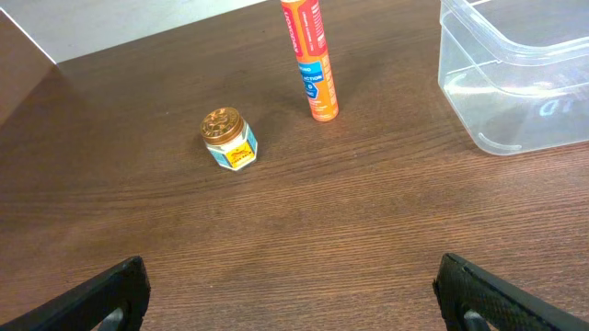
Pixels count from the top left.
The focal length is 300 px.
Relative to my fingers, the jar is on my left.
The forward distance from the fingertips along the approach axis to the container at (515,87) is 113 millimeters.
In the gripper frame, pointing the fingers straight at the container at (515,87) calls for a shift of 135 millimeters to the right and 36 millimeters up.
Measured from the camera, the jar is 263 millimeters away.
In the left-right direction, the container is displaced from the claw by 135 millimeters to the right.
